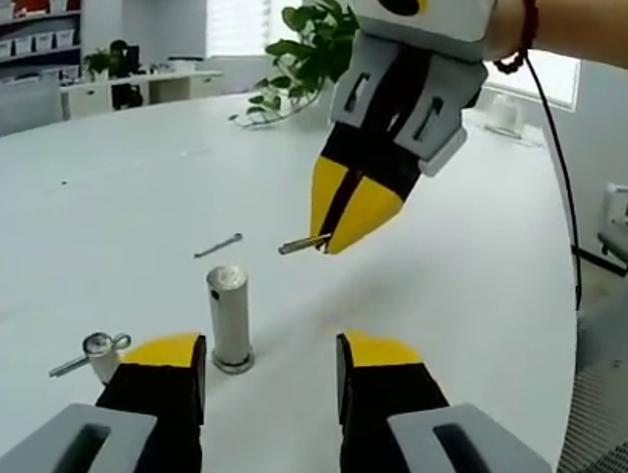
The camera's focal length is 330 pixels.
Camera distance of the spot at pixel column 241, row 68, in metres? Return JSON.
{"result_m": 3.24}

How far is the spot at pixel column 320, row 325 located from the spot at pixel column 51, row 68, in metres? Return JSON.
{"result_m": 5.03}

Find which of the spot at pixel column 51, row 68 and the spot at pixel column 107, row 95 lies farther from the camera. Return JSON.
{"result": "spot at pixel column 51, row 68"}

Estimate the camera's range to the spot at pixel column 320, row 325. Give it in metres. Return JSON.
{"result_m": 0.22}

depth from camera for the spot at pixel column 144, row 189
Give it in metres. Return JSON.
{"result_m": 0.37}

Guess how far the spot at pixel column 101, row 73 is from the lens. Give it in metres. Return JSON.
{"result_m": 2.34}

